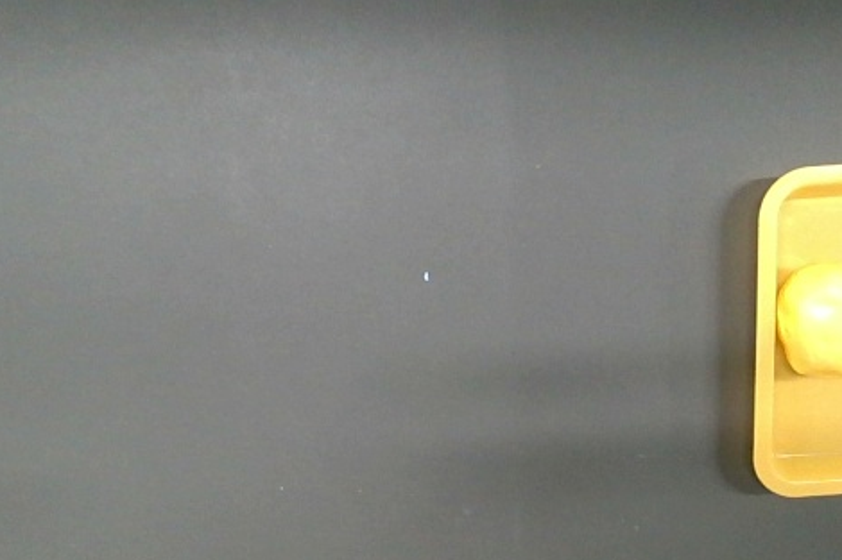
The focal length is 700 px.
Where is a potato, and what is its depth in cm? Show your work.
Position in the image: (826, 317)
Edge pixels: (825, 263), (825, 374)
Apparent span = 374 - 263 = 111 px
Actual span ≈ 8.4 cm
Distance from the camera = focal length * actual span / apparent span = 700 * 8.4 / 111 = 53.0 cm
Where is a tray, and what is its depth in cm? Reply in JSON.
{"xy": [778, 432], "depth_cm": 57.9}
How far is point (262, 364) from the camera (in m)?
0.57
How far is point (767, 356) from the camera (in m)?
0.54
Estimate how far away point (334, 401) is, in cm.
58.1
